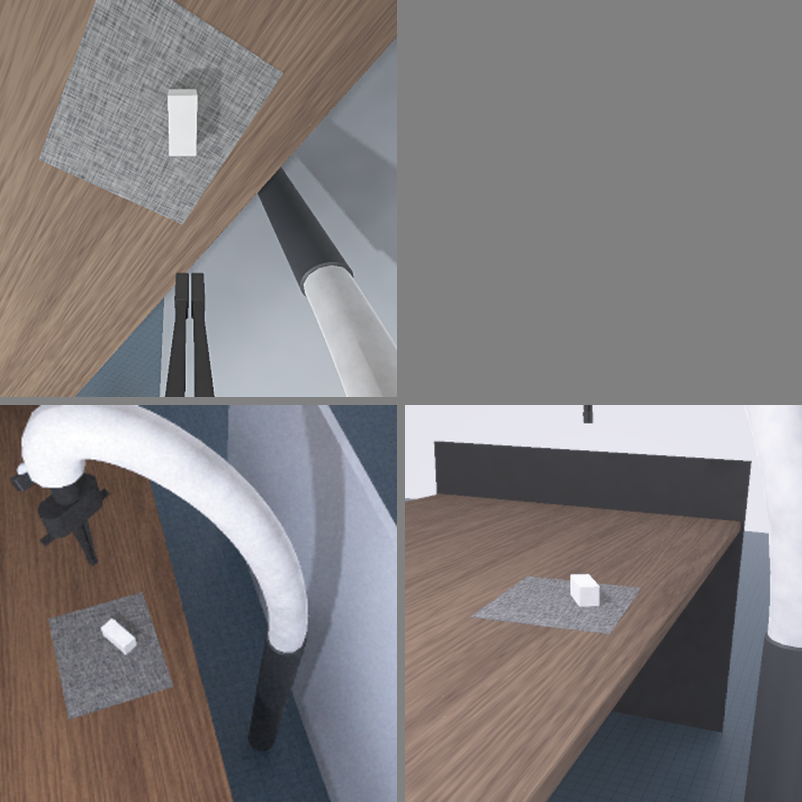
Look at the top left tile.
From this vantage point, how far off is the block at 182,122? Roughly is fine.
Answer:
38 centimeters
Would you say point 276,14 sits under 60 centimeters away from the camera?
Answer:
yes
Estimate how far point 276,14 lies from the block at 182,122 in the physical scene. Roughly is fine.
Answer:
16 centimeters
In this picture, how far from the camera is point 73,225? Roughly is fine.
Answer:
49 centimeters
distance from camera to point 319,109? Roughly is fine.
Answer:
42 centimeters
